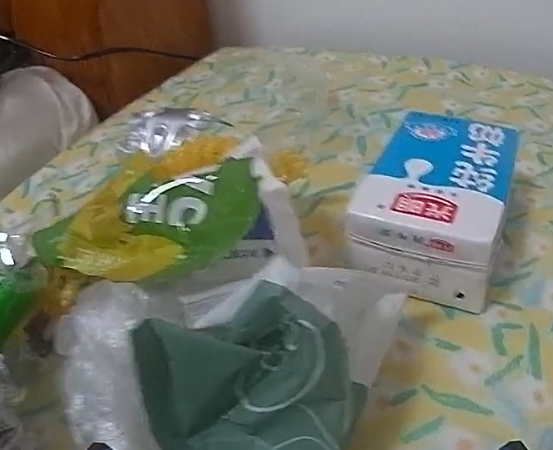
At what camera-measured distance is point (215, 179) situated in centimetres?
17.7

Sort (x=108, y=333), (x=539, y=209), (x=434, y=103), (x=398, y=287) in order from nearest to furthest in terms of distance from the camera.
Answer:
(x=108, y=333), (x=398, y=287), (x=539, y=209), (x=434, y=103)

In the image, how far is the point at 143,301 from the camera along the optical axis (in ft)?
0.479

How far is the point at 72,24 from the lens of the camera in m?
0.430

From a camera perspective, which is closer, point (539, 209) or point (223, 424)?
point (223, 424)

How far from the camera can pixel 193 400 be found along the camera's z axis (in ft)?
0.462

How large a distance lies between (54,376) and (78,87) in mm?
335

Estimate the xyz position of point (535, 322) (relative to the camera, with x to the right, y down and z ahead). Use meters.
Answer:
(0.111, 0.039, 0.199)

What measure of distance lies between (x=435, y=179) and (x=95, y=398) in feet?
0.531

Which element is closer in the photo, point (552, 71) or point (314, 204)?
point (314, 204)

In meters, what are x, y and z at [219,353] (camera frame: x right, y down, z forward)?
(-0.016, 0.035, 0.139)

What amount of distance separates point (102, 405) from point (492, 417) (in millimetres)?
136

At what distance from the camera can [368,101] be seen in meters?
0.386

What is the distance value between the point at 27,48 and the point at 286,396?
44.5 cm

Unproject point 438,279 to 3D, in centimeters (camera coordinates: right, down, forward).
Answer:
(6.7, 2.1, 20.4)

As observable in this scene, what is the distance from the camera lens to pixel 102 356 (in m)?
0.141

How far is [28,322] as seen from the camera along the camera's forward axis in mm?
204

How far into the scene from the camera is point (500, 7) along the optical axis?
16.19 inches

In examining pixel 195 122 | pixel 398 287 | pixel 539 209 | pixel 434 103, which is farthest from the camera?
pixel 434 103

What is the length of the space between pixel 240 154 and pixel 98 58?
306 millimetres

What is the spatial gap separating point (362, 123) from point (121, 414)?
10.85 inches

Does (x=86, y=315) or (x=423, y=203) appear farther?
(x=423, y=203)

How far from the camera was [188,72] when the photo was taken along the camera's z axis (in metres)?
0.478
